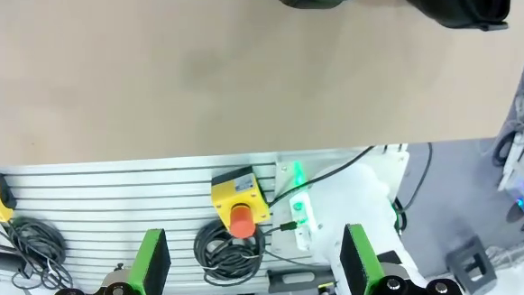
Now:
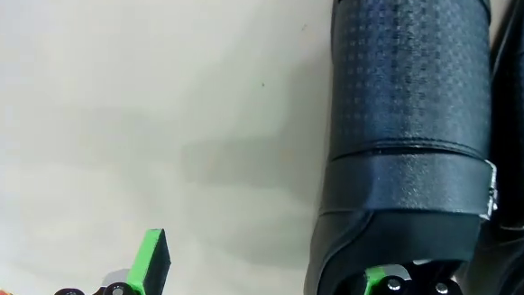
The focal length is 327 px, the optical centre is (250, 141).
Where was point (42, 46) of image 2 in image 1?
out of view
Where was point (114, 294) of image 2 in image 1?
on the gripper
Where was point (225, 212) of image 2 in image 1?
out of view
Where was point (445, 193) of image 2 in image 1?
out of view
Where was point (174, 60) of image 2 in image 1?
out of view
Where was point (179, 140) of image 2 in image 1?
out of view
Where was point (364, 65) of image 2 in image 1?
out of view
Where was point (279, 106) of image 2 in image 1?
out of view
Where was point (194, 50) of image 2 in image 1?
out of view
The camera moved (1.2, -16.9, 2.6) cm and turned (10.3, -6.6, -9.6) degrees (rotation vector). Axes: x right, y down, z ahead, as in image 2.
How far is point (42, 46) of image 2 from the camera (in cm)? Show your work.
Same point in image 1: out of view, so can't triangulate
Depth ≈ 18.0 cm
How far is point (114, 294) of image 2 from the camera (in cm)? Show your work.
Same point in image 1: it moves with the camera, so can't triangulate
Depth ≈ 8.8 cm
